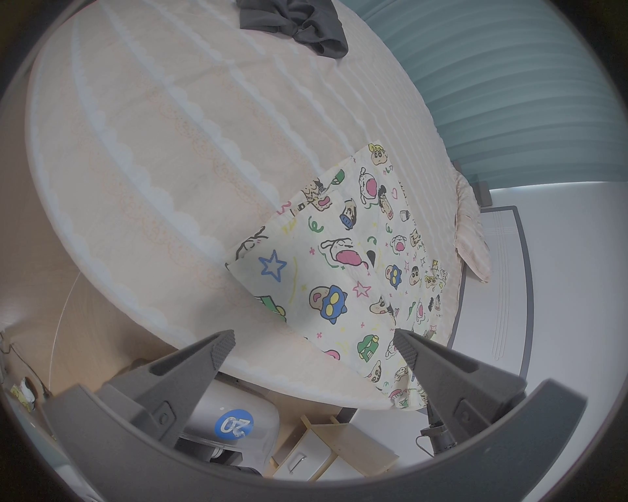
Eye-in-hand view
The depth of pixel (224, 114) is 0.130 meters.
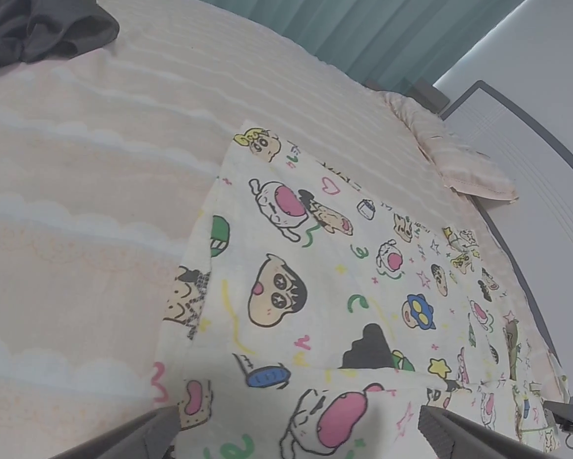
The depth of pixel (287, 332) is 0.134 meters.
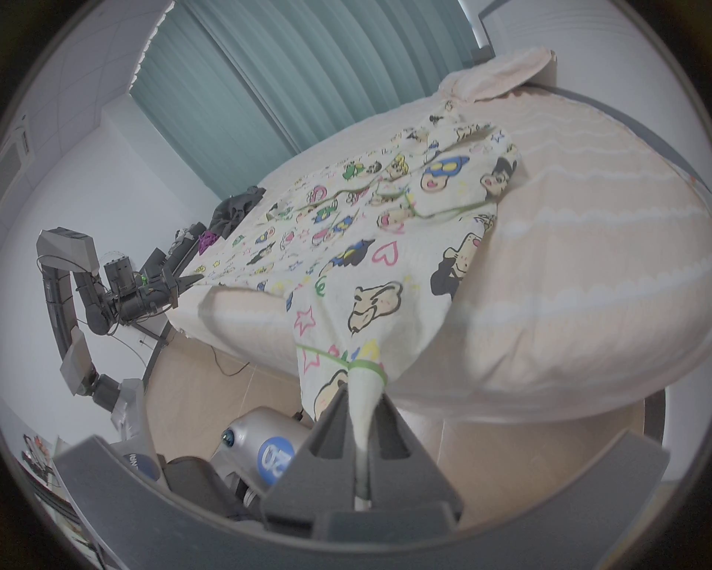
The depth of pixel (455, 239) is 0.115 meters.
